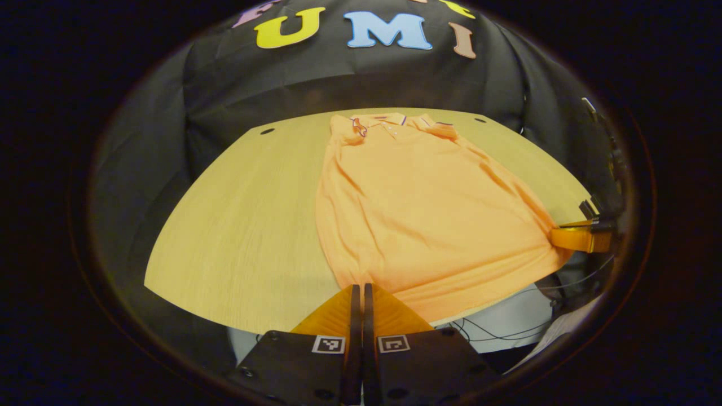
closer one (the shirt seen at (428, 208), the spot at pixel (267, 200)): the shirt seen at (428, 208)
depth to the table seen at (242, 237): 20.8 cm
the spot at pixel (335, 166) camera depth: 30.7 cm
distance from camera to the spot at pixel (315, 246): 19.4 cm
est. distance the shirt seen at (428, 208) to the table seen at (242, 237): 25.4 cm
